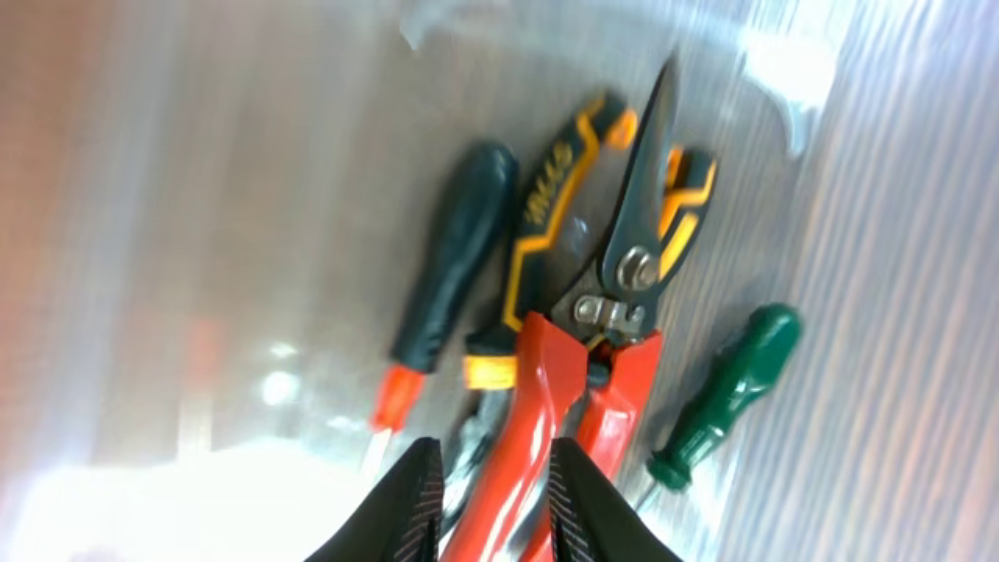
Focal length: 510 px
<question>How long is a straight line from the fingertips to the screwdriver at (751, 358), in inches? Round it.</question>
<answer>Roughly 4 in</answer>
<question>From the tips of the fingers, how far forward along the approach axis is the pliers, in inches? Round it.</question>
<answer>Roughly 2 in</answer>
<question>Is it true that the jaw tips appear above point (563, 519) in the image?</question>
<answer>Yes</answer>
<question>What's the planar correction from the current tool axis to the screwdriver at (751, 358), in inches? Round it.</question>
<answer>Right by 3 in, then down by 1 in</answer>
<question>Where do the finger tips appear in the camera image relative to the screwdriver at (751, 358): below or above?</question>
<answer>Below</answer>
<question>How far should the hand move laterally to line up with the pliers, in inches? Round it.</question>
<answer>Right by 1 in</answer>
